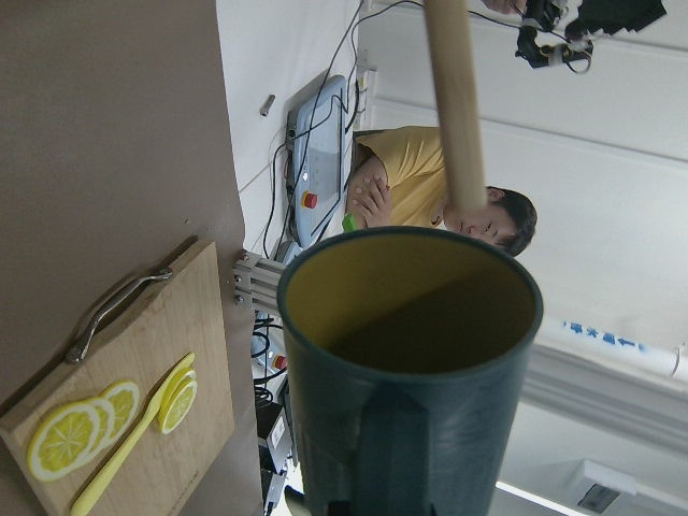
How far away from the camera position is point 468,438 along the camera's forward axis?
0.13 metres

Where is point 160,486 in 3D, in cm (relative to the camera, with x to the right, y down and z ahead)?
(-19.9, 24.4, 54.0)

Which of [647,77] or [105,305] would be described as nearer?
[105,305]

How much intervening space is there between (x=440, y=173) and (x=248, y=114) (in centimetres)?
84.7

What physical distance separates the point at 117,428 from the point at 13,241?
196 millimetres

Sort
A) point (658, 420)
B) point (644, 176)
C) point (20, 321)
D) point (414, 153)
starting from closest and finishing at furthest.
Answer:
point (20, 321), point (658, 420), point (414, 153), point (644, 176)

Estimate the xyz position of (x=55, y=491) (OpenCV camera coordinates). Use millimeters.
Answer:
(-221, 177, 380)

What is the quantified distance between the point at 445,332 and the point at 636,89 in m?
2.28

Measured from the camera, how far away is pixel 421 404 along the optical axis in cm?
12.0

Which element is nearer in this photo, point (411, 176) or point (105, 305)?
point (105, 305)

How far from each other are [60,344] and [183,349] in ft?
0.48

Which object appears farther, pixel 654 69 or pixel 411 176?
pixel 654 69

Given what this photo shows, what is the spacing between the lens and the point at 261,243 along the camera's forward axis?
0.89 meters

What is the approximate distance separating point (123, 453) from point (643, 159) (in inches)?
91.58

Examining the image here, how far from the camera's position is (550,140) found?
223.8cm

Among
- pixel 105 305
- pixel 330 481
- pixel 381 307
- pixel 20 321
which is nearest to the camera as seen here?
pixel 330 481

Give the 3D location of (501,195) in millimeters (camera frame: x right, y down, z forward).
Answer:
(480, -202, 1532)

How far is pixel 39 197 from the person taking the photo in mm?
314

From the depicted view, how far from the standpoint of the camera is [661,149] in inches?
82.23

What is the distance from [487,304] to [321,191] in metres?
0.89

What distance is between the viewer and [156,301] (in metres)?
0.43

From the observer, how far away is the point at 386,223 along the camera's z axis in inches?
54.35

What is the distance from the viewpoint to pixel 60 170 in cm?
32.4
